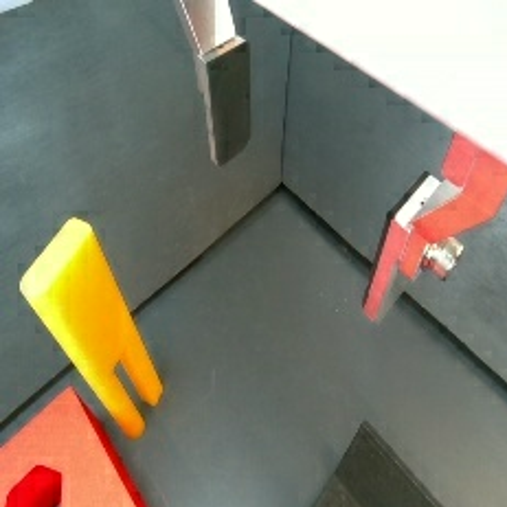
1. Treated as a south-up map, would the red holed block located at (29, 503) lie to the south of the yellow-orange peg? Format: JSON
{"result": "no"}
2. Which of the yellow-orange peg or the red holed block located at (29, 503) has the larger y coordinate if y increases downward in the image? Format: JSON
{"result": "the red holed block"}
